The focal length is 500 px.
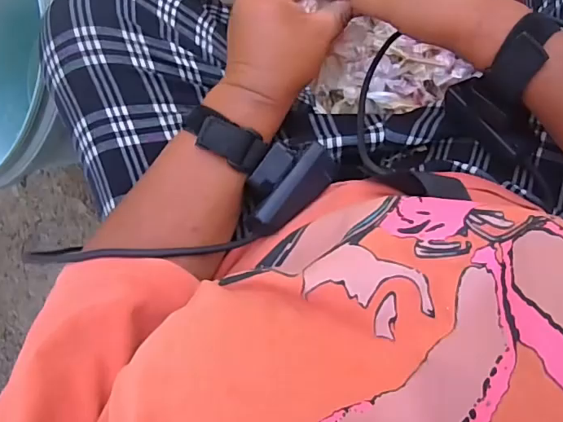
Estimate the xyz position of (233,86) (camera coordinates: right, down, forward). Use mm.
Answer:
(-31, -83, 326)

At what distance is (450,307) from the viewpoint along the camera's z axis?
20.6cm

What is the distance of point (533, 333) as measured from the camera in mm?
165

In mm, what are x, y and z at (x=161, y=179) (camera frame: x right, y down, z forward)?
(-79, -21, 324)

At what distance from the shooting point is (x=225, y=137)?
12.29 inches

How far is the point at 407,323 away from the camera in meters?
0.211

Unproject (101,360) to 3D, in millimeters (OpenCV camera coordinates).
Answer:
(-93, 77, 240)

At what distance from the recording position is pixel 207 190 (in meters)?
0.317

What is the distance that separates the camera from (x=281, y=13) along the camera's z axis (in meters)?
0.309

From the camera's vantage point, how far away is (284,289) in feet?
0.777

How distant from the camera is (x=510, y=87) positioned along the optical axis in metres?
0.277

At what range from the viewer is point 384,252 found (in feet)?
0.724
